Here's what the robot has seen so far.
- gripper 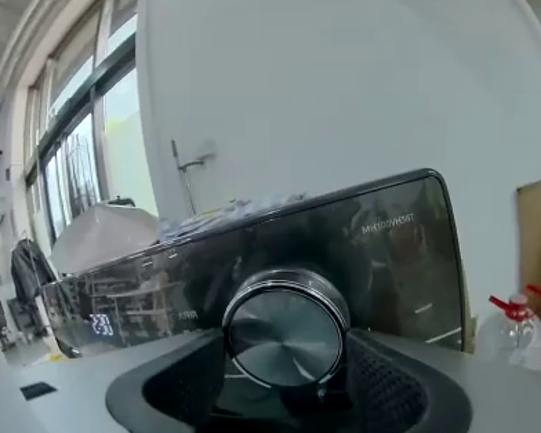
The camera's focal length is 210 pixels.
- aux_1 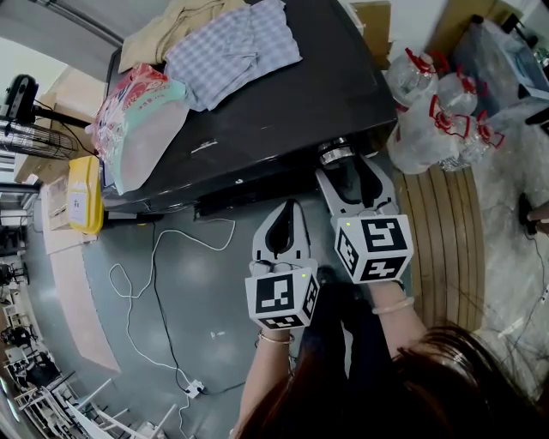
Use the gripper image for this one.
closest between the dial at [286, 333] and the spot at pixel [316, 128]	dial at [286, 333]
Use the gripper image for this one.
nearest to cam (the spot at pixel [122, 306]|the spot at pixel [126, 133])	spot at pixel [122, 306]
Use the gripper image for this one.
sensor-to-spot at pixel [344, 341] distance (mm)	79
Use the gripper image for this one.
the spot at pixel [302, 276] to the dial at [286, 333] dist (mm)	27
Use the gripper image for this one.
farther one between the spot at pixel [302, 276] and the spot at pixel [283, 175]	spot at pixel [283, 175]
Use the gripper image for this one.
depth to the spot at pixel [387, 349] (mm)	57
